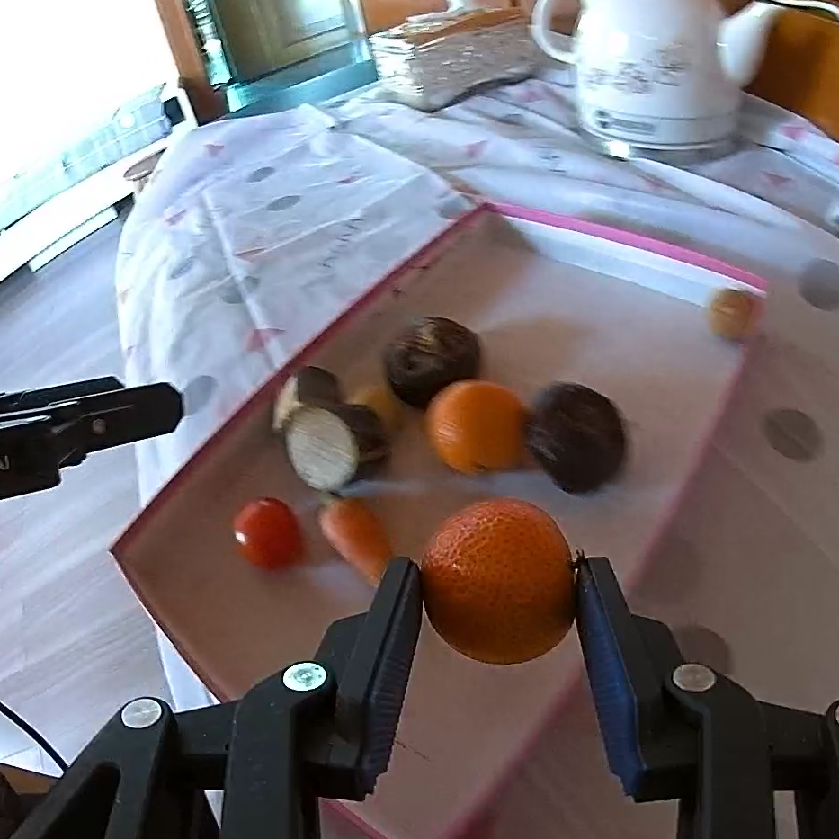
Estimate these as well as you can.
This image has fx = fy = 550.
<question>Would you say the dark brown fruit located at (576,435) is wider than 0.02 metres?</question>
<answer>yes</answer>
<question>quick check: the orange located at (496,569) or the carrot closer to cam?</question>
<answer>orange</answer>
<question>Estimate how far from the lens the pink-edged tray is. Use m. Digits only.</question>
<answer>0.304</answer>
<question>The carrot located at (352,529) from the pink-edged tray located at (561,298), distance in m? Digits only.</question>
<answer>0.175</answer>
